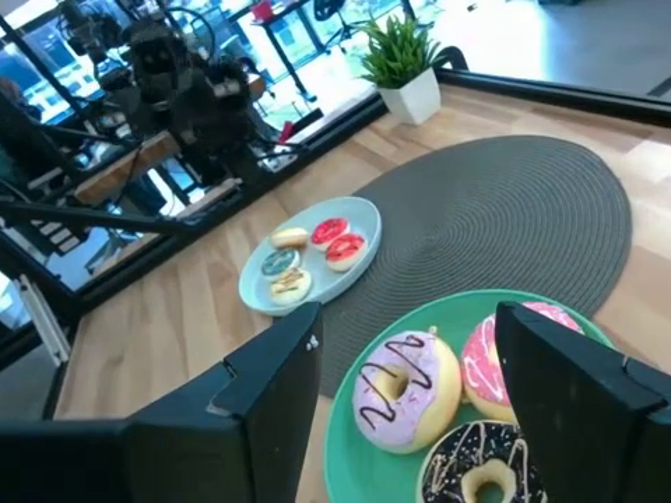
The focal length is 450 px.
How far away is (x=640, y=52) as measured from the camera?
2142 mm

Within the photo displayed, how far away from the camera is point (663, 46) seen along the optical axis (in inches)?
81.99

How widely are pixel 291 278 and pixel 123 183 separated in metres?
1.409

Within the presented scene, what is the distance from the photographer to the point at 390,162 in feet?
2.116

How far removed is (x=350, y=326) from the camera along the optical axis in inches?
17.01

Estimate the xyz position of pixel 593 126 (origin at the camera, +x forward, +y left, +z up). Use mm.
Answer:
(470, -281, 137)

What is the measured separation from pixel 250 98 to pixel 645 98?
0.449 meters

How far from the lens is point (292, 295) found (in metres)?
0.488

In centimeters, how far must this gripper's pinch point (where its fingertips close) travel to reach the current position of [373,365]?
22.4

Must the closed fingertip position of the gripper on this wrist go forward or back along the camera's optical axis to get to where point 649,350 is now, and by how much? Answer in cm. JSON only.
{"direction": "forward", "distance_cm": 16.3}

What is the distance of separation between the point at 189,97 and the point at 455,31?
12.489 ft

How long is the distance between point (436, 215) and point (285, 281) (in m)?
0.181

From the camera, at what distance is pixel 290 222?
2.005ft

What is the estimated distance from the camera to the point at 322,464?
0.339 metres

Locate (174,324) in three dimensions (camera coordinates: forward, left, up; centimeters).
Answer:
(60.4, 20.6, -9.4)

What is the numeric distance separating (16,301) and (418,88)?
0.709 meters

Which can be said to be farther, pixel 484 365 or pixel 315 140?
pixel 315 140

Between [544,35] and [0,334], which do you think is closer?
[0,334]

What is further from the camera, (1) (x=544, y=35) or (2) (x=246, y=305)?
(1) (x=544, y=35)

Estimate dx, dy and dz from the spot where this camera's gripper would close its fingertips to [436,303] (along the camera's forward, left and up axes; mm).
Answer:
(250, -61, -23)

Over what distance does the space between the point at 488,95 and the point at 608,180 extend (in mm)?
305

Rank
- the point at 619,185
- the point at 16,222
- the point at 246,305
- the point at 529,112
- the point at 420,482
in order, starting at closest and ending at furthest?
the point at 420,482
the point at 619,185
the point at 246,305
the point at 529,112
the point at 16,222

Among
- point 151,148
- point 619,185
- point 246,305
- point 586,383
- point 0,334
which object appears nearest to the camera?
point 586,383

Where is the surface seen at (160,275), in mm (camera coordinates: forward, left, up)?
(752, 278, -39)

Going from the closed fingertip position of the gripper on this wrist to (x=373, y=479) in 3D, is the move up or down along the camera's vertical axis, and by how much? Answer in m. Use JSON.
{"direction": "down", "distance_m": 0.133}

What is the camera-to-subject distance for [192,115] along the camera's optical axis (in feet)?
1.851

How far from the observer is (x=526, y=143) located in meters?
0.509
